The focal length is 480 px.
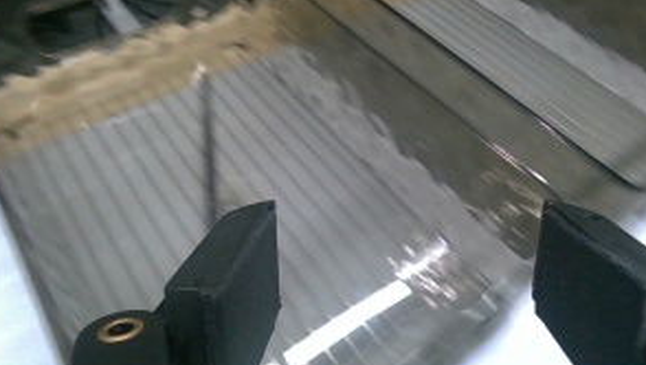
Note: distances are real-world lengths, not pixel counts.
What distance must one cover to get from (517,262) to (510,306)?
0.98 inches

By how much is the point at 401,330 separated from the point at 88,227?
0.162 m

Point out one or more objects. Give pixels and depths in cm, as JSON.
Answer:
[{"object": "thin metal chopstick", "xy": [207, 144], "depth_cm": 28.2}]

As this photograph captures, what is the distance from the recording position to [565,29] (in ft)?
1.100

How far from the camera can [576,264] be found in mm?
80

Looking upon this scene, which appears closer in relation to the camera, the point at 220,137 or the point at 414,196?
the point at 414,196

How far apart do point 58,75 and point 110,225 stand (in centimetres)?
10.4

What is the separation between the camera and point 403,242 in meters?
0.239

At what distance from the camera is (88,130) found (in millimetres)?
290

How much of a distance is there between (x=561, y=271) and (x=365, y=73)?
0.541ft

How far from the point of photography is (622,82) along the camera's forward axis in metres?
0.312

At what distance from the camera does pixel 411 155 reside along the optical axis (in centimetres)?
24.3

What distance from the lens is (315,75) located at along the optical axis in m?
0.285

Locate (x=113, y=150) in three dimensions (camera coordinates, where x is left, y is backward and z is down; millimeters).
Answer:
(117, -280, -18)

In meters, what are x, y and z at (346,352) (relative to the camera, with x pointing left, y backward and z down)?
(-0.010, -0.205, 0.074)

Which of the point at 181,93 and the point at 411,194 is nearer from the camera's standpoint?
the point at 411,194

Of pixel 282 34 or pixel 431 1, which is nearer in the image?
pixel 282 34

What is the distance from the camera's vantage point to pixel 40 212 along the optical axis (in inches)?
10.01
